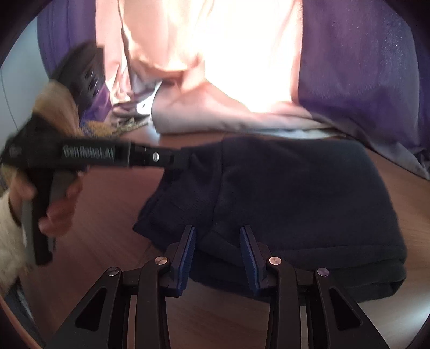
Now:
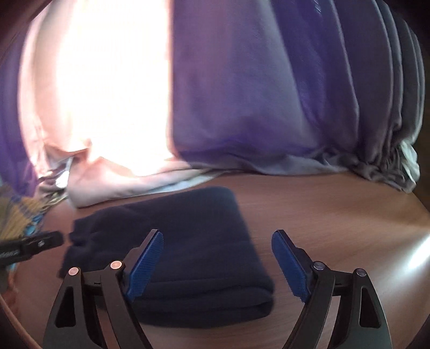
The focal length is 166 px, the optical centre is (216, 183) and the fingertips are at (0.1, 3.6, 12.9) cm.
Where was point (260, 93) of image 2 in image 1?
[398, 70]
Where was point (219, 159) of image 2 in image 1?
[339, 120]
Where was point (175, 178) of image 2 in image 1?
[294, 125]
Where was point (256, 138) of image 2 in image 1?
[379, 112]
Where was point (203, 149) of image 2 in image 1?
[327, 104]
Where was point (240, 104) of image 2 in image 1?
[381, 71]
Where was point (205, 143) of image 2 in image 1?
[334, 98]
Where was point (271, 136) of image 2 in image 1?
[392, 117]
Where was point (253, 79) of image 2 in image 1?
[394, 53]
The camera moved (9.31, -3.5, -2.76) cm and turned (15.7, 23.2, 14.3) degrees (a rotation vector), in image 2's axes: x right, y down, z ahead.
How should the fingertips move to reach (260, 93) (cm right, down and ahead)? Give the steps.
Same point in image 1: (398, 70)
Lens distortion: too large to triangulate
Depth ≈ 24.1 cm
Right of the camera ≈ 7.4 cm
Down from the camera ≈ -15.2 cm
From the fingertips = (right, down, depth) - fingertips = (7.4, -15.2, 24.1) - (0.1, 3.6, 12.9) = (7.3, -18.8, 11.2) cm
Between the fingers? no
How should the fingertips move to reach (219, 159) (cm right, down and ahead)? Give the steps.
Same point in image 1: (339, 120)
Lens distortion: too large to triangulate
Depth ≈ 37.6 cm
Right of the camera = (x - centre x) * depth / focal length = (219 - 216) * 37.6 / 166 = 0.7 cm
Down from the camera = (y - centre y) * depth / focal length = (159 - 183) * 37.6 / 166 = -5.4 cm
From the fingertips = (right, down, depth) - fingertips = (0.7, -5.4, 37.6) - (0.1, 3.6, 12.9) = (0.6, -9.0, 24.7) cm
Between the fingers? no
